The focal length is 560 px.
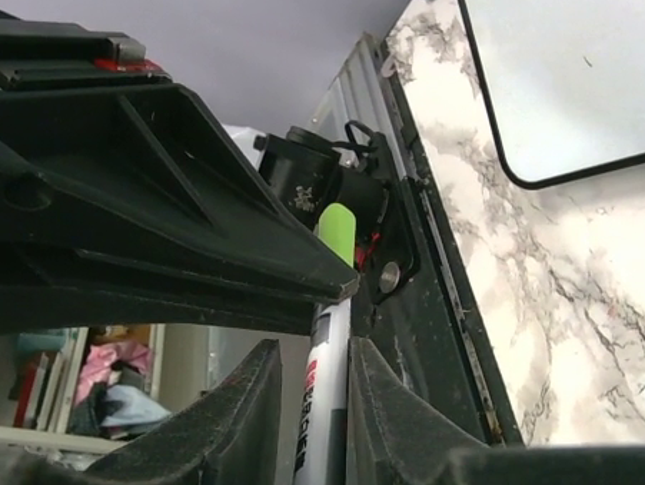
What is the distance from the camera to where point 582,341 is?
326 mm

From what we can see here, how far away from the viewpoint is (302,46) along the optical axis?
748 millimetres

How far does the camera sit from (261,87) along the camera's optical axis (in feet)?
2.58

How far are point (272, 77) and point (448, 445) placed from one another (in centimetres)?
75.0

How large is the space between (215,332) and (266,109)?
0.40 metres

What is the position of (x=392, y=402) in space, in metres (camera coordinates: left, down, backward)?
(-0.012, 0.028, -0.096)

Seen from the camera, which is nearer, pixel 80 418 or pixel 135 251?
pixel 135 251

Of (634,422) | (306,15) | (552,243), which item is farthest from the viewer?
(306,15)

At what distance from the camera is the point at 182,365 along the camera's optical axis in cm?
226.0

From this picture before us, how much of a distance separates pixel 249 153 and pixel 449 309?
21.5 centimetres

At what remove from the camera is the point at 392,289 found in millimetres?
516

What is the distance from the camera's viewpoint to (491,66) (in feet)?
1.21

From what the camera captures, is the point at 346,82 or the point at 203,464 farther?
the point at 346,82

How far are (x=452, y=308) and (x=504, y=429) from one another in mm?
112

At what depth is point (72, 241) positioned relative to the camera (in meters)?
0.13

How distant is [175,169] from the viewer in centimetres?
14.7

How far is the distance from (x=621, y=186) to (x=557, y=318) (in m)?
0.09

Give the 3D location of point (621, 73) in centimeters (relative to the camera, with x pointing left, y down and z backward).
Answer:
(-15.7, -8.9, -29.4)

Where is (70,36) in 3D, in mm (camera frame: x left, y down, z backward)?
(69, -56, -158)

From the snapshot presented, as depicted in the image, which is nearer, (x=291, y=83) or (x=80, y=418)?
(x=291, y=83)

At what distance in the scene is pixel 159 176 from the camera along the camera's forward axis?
14.8 cm

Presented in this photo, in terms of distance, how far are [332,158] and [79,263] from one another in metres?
0.40

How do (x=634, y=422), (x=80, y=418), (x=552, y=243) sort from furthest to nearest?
(x=80, y=418) → (x=552, y=243) → (x=634, y=422)
